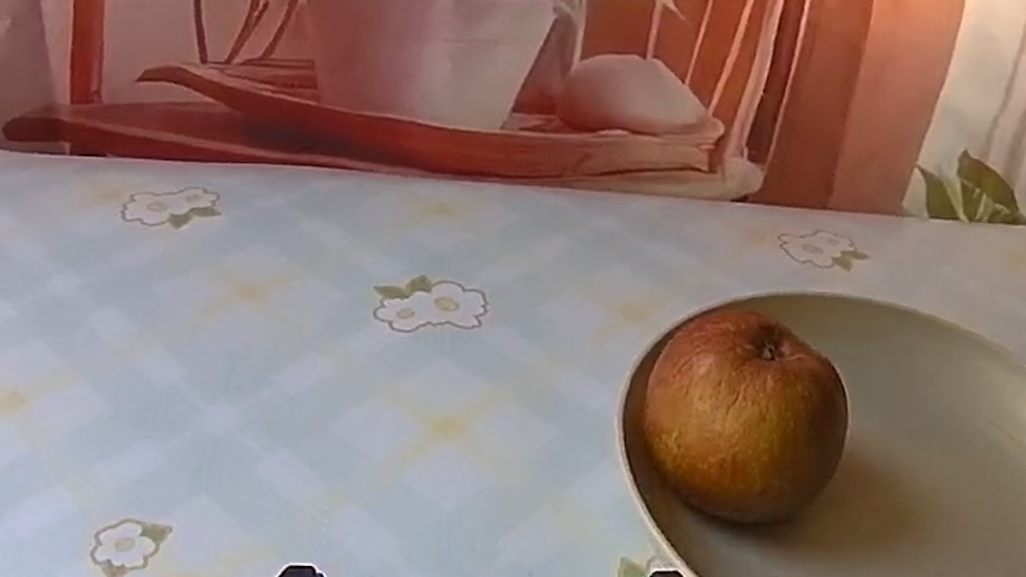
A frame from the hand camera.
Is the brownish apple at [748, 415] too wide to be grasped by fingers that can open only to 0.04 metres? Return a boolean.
True
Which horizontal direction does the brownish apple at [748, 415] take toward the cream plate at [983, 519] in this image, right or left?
right
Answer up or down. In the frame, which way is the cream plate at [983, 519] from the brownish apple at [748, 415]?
down
